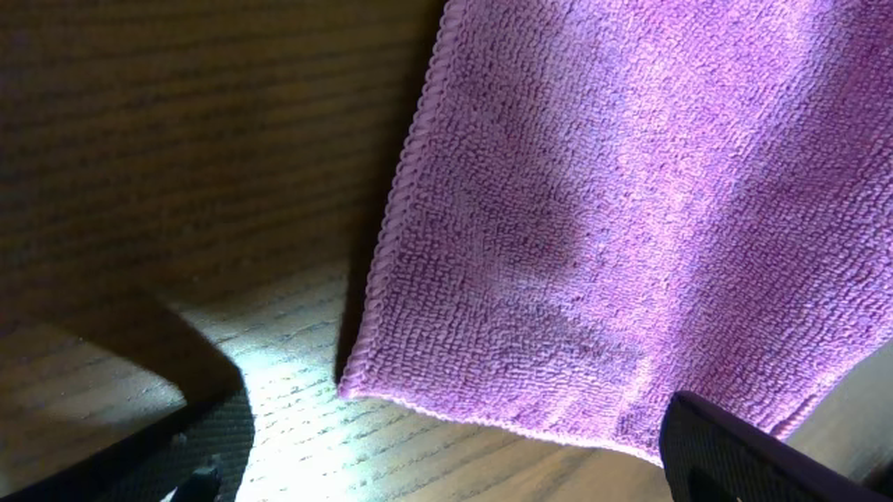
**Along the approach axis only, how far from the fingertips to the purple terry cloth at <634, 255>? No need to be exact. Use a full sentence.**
For the fingertips to be even with the purple terry cloth at <634, 255>, the arm must advance 5 centimetres.

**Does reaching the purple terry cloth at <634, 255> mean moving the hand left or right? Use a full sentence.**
To bring the tool in line with the purple terry cloth at <634, 255>, nudge it right.

